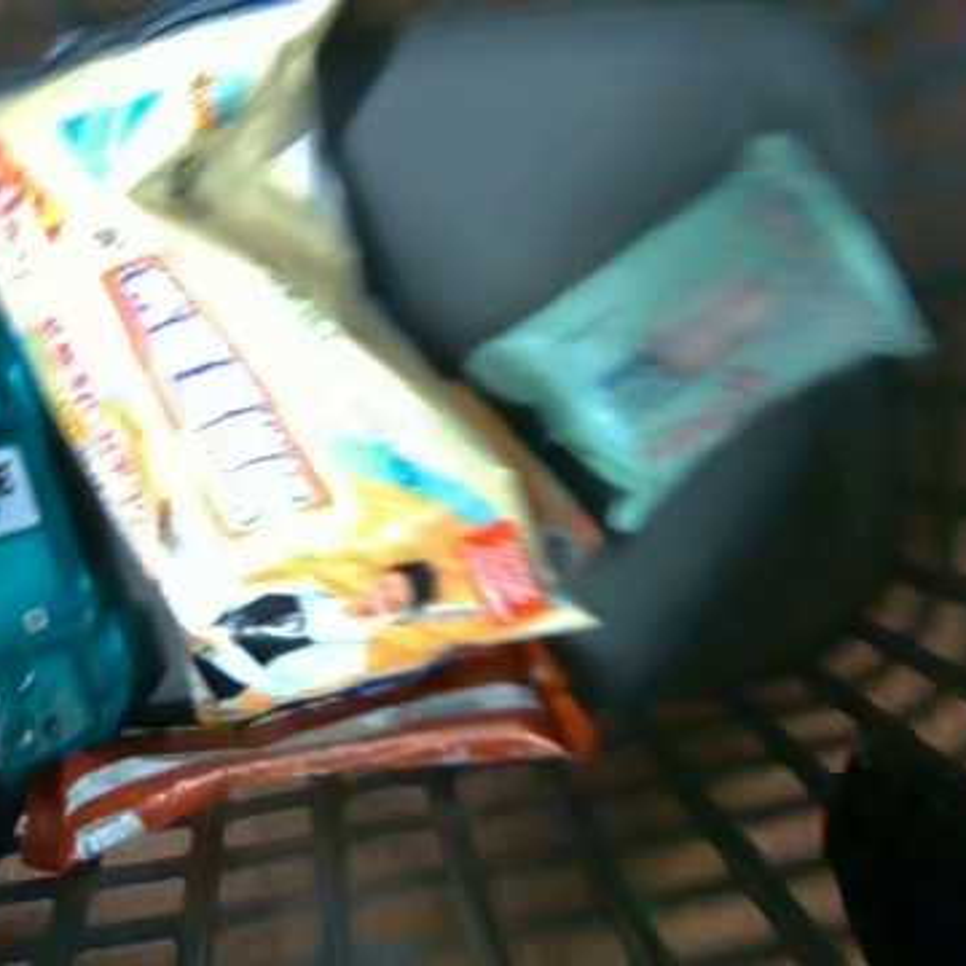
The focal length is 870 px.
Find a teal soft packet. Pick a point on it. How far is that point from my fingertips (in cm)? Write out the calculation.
Where the fingertips would meet: pixel (397, 792), depth ≈ 9.5 cm
Teal soft packet: pixel (749, 299), depth ≈ 28.1 cm
Ahead = object depth - fingertip depth = 28.1 - 9.5 = 18.6 cm
Right of the fingertips ≈ 11.2 cm
Down from the fingertips ≈ -9.3 cm
Distance = √(ahead² + right² + down²) = √(18.6² + 11.2² + (-9.3)²) = 23.6 cm
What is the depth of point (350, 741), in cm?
26.7
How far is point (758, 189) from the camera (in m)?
0.287
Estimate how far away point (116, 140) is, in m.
0.221
